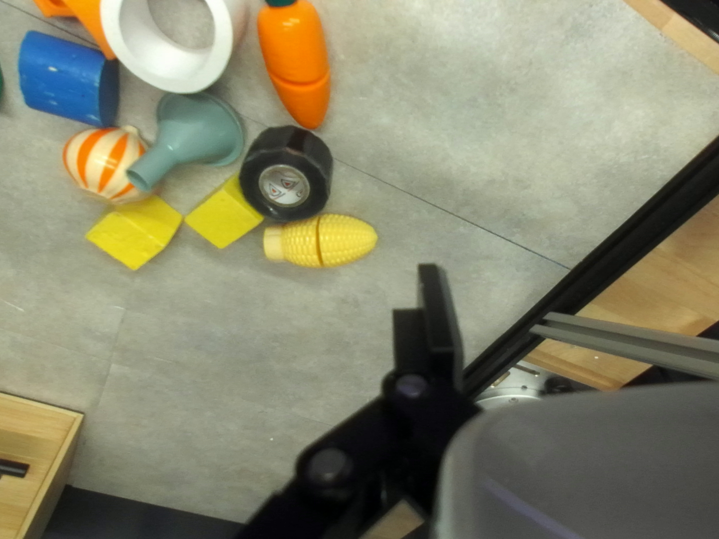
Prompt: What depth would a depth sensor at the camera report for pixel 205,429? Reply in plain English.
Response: Roughly 628mm.

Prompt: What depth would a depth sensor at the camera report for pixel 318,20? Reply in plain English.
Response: Roughly 285mm.

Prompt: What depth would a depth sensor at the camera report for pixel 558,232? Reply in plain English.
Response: Roughly 387mm.

